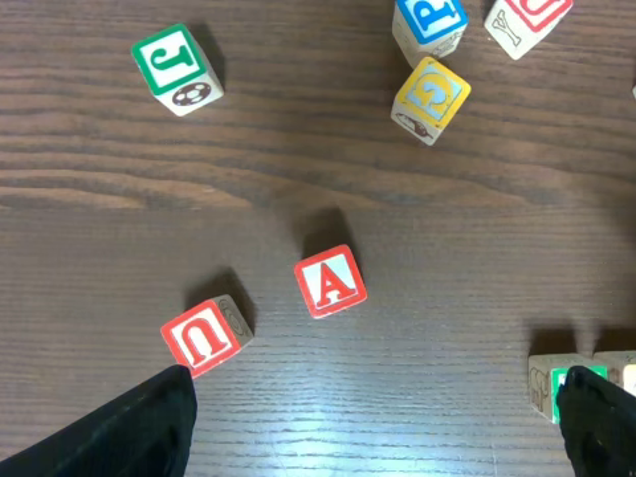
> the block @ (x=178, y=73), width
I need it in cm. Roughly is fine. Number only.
3
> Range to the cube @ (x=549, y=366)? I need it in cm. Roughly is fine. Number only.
23
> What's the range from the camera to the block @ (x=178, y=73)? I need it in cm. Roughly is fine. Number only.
22
